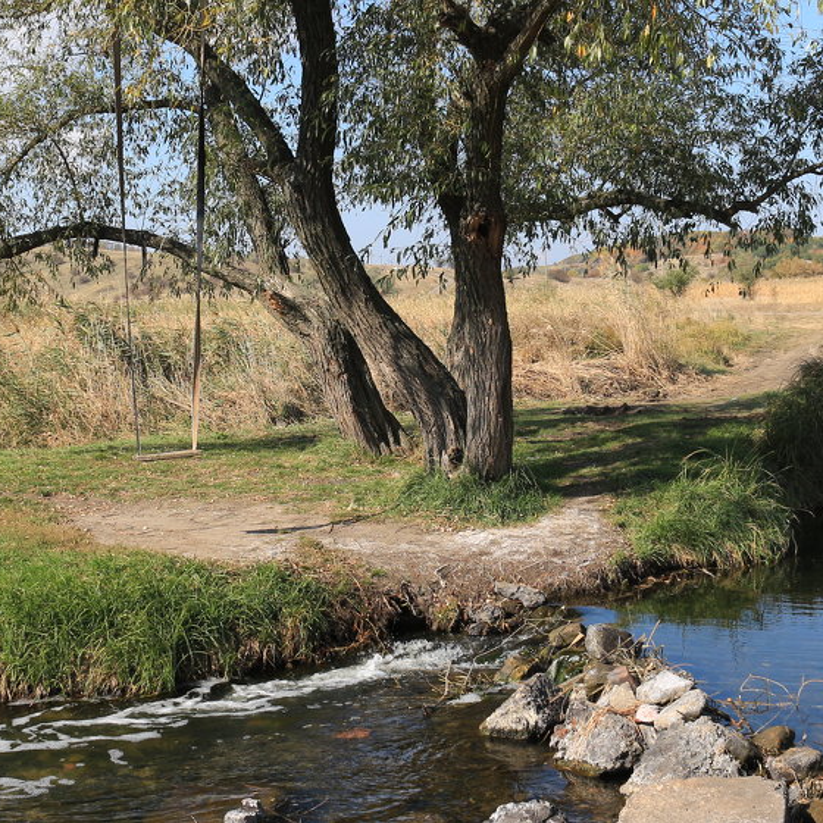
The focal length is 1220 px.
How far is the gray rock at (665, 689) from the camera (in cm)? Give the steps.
Endpoints: (638, 700), (686, 675)
True size ≈ 32.8 cm
Apparent size = √((686 - 638)² + (700 - 675)²) = 54 px
Distance from the camera = focal length × true size / apparent size = 1220 × 32.8 / 54 = 741.0 cm
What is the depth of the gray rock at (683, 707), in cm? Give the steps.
Endpoints: (656, 729), (706, 694)
True size ≈ 35.3 cm
Apparent size = √((706 - 656)² + (729 - 694)²) = 61 px
Distance from the camera = focal length × true size / apparent size = 1220 × 35.3 / 61 = 706.0 cm
